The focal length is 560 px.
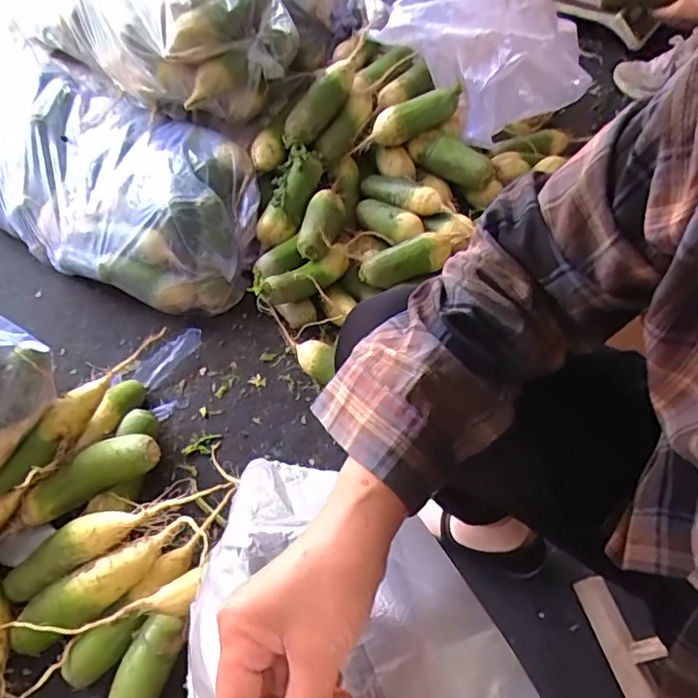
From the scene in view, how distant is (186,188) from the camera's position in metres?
0.88

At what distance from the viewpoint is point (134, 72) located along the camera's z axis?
3.142ft

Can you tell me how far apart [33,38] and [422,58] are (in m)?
0.88

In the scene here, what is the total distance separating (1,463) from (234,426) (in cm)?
30.5

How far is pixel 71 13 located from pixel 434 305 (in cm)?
110.1

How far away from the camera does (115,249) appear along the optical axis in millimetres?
903

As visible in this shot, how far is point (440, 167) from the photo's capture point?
0.99 m

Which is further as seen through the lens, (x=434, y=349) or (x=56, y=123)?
(x=56, y=123)

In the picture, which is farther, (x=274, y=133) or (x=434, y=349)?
(x=274, y=133)

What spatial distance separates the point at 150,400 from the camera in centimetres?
87.9

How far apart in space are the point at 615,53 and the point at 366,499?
1677 mm

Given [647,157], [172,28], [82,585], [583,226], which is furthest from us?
[172,28]

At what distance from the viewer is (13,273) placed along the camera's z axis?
103.9cm

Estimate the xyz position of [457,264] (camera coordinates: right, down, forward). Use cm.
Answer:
(7.1, -5.6, 36.6)

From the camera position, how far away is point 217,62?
3.042 feet

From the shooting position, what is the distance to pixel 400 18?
1.00 meters

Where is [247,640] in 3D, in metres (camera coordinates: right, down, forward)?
(-0.049, 0.141, 0.268)

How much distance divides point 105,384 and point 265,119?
0.58 m

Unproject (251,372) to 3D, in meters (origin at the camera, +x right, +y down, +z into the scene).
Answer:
(-0.159, 0.038, 0.897)

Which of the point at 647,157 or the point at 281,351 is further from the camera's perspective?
the point at 281,351

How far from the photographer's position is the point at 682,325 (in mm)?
281

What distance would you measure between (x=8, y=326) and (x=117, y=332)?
26.5cm

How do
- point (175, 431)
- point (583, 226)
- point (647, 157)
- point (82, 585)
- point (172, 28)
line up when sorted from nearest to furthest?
point (647, 157) → point (583, 226) → point (82, 585) → point (175, 431) → point (172, 28)
